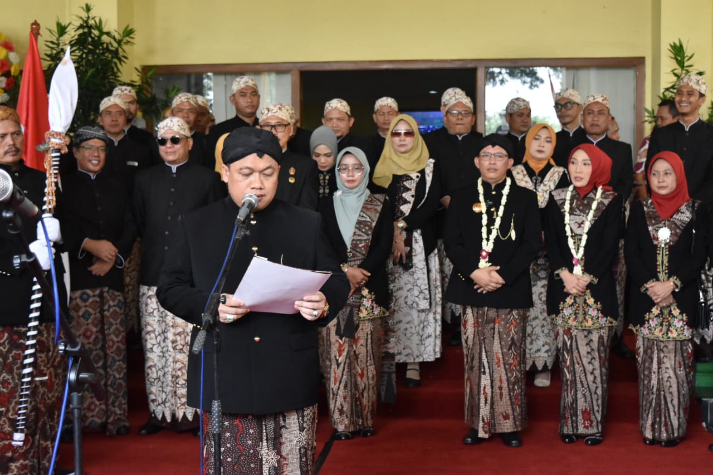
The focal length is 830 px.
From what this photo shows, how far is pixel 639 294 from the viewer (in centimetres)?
485

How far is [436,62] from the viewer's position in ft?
25.4

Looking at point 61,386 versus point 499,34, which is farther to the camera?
point 499,34

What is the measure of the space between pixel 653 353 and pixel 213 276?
306 centimetres

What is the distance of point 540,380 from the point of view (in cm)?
552

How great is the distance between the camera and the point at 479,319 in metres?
4.81

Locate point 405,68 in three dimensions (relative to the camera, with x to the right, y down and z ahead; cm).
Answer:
(46, -159, 781)

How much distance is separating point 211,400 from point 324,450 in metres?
2.10

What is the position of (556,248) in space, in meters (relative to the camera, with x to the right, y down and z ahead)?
(1.18, 0.07, 4.91)

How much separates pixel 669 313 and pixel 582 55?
3615mm

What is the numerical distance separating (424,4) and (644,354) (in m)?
4.20

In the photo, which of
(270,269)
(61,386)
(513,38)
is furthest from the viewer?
(513,38)

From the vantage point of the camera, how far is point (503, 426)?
15.6 ft

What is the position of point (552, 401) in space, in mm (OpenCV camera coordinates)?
(1261, 1055, 5371)

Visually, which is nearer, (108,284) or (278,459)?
(278,459)

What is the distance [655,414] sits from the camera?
4809 mm

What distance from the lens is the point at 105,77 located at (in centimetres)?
679

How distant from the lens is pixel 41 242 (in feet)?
12.5

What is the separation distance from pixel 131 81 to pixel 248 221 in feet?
17.3

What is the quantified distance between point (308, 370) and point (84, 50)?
5.06 m

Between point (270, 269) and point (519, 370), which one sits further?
point (519, 370)

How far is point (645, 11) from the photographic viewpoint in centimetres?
759

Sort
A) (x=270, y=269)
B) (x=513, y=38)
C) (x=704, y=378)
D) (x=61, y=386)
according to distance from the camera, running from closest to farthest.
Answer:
(x=270, y=269) → (x=61, y=386) → (x=704, y=378) → (x=513, y=38)
